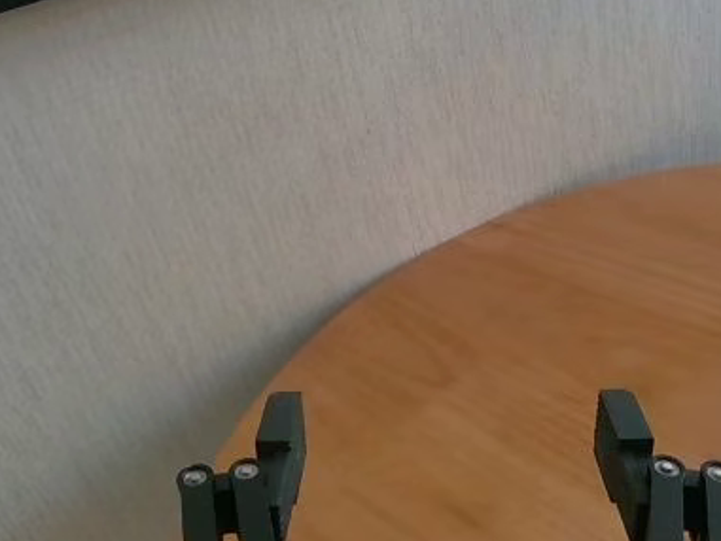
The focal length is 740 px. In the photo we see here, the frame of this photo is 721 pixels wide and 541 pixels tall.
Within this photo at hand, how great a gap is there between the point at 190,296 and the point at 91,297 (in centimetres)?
5.8

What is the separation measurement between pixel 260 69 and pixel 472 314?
0.20m

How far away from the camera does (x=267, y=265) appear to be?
48.9 centimetres

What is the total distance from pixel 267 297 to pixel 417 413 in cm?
14.4

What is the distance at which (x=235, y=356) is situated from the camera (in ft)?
1.67

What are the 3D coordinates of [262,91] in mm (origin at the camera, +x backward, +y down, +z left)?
(-438, -106, 58)

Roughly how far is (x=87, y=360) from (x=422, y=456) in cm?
21.9

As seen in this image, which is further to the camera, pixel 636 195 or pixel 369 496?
pixel 636 195

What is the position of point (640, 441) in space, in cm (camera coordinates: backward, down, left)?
(-15.4, 3.6, -5.8)

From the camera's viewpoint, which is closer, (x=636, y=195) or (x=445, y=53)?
(x=445, y=53)

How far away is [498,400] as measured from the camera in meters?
0.40

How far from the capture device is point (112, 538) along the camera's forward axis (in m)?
0.53

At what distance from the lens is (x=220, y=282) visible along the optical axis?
48.1 centimetres

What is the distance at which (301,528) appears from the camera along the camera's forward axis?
362 millimetres

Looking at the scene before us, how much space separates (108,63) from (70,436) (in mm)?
235

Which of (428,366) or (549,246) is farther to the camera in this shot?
(549,246)

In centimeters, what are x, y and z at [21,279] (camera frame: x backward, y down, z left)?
(-42.9, 0.4, 19.0)

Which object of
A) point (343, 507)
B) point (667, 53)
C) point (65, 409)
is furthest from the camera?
point (667, 53)

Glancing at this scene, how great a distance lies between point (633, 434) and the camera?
0.509ft

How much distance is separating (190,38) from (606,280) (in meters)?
0.28

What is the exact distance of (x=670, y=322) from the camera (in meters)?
0.41

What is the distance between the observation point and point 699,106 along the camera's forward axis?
590 mm

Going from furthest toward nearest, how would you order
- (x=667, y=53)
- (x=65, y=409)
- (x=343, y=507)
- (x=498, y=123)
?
(x=667, y=53)
(x=498, y=123)
(x=65, y=409)
(x=343, y=507)
